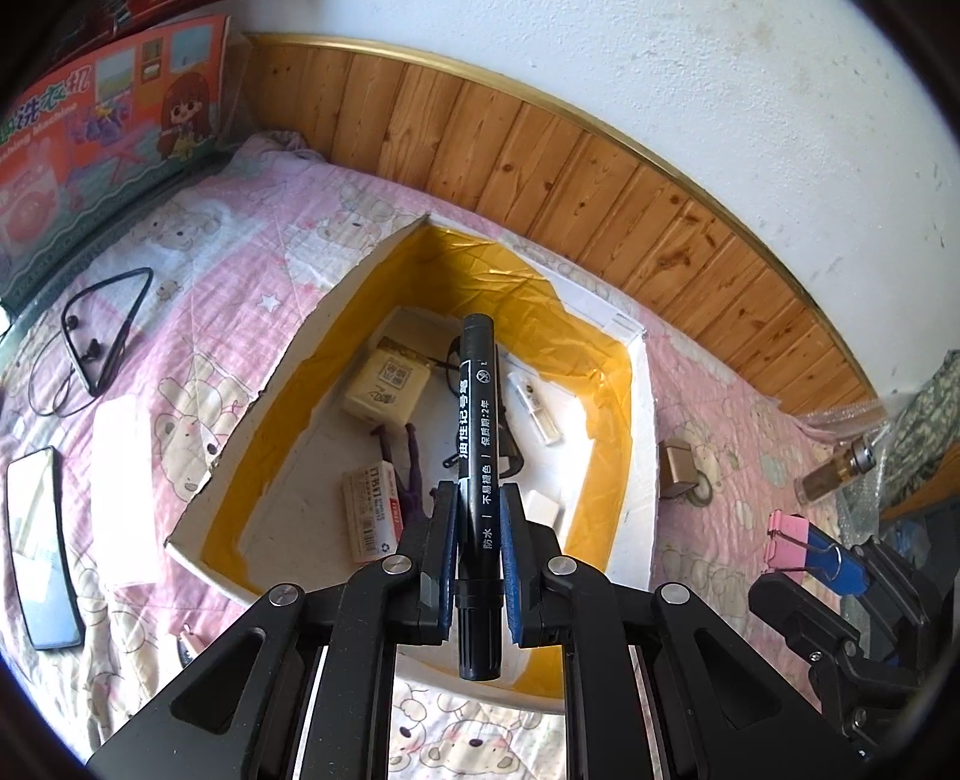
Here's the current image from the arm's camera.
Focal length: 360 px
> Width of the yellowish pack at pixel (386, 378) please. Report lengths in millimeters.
About 54 millimeters, judging by the image.
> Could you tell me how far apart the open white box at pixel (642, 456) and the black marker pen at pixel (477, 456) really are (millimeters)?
roughly 155 millimeters
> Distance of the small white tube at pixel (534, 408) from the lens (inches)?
About 13.6 inches.
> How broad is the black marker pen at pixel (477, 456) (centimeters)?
About 1.3 centimeters.
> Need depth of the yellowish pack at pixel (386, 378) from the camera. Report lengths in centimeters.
The yellowish pack at pixel (386, 378) sits about 28.6 centimeters away.
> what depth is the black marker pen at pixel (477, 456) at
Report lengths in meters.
It's 0.118 meters away.
